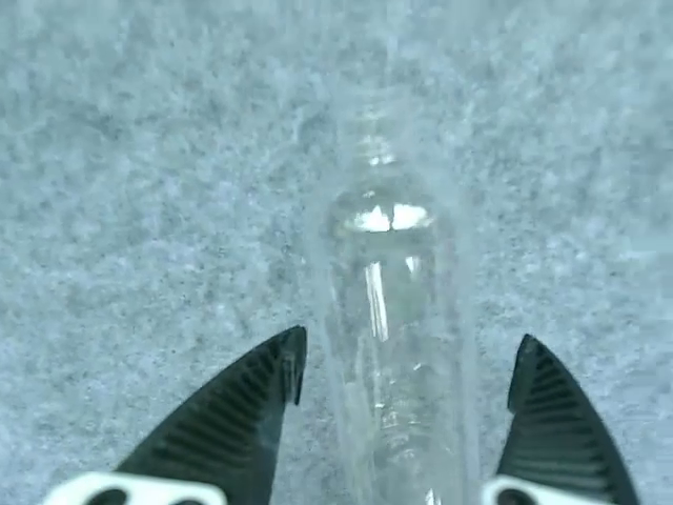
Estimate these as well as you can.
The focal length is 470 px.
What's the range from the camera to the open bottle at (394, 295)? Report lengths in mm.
approximately 144 millimetres
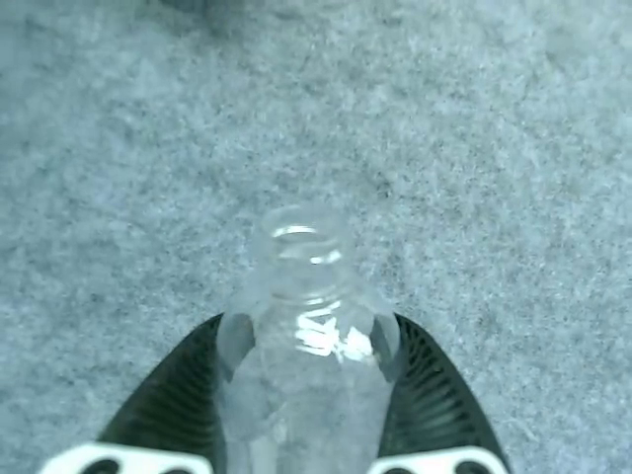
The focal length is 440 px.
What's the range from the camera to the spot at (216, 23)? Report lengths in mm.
approximately 140 millimetres
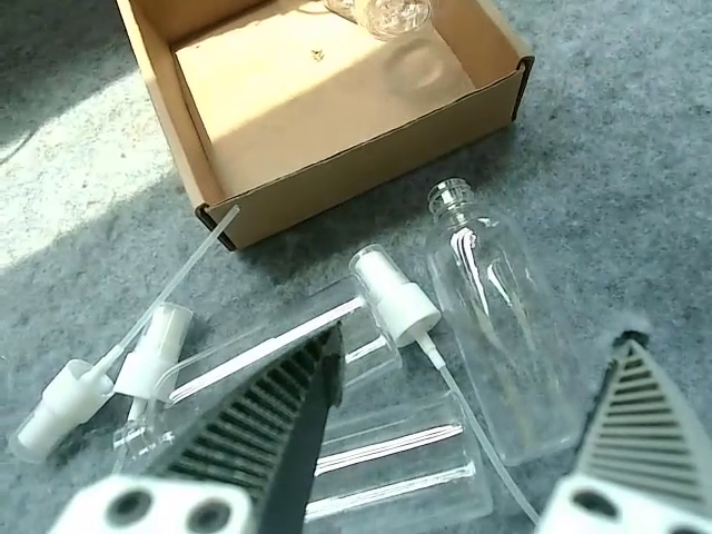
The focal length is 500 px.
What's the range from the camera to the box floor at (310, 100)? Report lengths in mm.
approximately 266 millimetres
